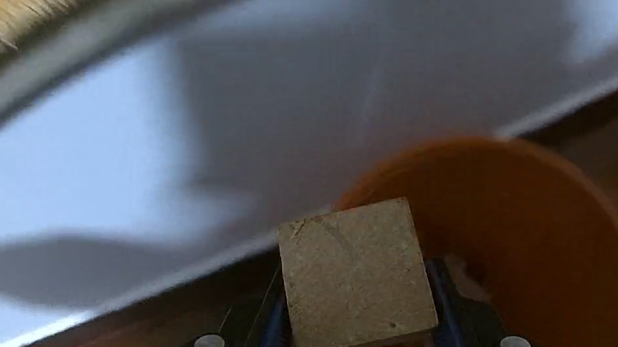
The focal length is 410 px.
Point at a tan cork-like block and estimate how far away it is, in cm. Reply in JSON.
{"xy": [352, 267], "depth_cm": 10.6}
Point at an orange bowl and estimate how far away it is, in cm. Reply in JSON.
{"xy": [534, 232], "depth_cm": 34.7}
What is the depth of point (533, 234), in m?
0.351
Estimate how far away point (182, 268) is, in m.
0.408
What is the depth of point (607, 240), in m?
0.265
